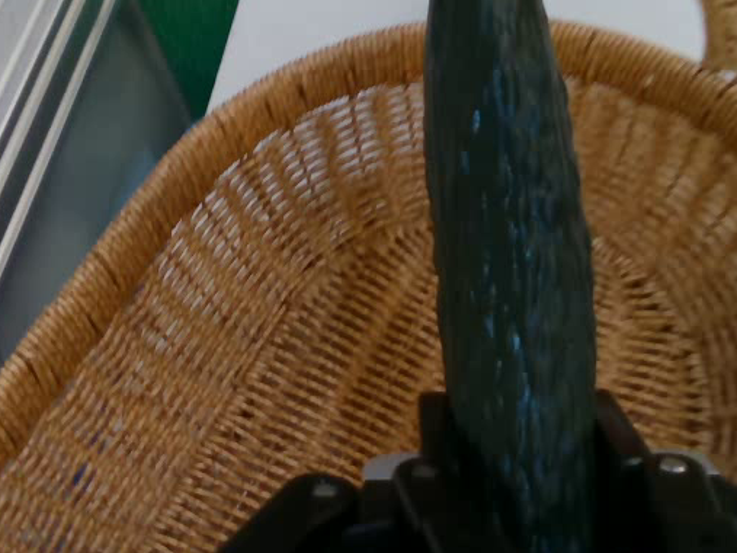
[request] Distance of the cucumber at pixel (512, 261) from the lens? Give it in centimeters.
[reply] 14.2
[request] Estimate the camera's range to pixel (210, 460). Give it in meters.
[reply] 0.342
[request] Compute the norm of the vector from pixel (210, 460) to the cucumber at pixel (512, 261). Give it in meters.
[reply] 0.229
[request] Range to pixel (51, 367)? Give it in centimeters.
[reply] 31.6
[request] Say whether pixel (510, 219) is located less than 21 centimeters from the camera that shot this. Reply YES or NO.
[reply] YES
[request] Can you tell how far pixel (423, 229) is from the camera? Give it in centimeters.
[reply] 38.9
